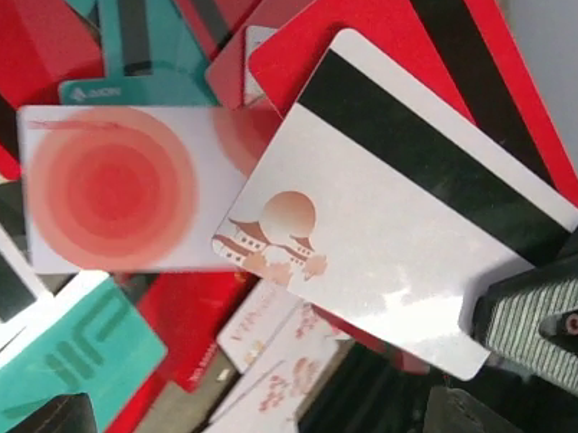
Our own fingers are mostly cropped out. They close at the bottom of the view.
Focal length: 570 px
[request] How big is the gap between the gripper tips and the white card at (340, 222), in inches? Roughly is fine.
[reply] 2 in
